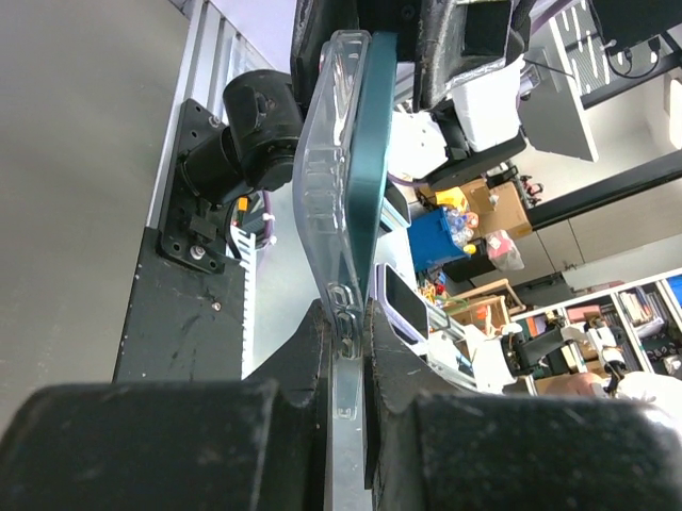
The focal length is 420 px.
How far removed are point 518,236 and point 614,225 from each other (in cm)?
91.2

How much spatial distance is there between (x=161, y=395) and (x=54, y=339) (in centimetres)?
29.1

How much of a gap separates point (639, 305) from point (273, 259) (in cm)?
335.4

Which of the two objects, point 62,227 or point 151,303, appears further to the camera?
point 151,303

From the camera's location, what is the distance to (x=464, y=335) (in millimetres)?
937

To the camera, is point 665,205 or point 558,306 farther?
point 665,205

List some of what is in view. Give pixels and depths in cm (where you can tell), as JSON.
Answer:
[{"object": "clear phone case", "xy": [329, 170]}, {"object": "teal phone", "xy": [373, 160], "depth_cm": 10.3}]

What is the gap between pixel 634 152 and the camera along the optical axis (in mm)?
4158

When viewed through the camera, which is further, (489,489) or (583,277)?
(583,277)

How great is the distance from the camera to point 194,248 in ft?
1.243

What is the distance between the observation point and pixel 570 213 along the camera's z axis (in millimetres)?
3921

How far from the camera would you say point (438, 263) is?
10.188 ft

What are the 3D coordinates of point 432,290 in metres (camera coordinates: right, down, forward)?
(0.674, 0.267, 3.281)

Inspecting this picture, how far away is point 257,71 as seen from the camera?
1.130ft

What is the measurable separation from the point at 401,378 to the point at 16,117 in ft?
1.143

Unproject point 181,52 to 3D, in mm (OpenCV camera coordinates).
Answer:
(-193, -238, 483)

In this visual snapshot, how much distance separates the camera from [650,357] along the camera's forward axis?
9.413 feet

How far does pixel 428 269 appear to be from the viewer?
3.264m
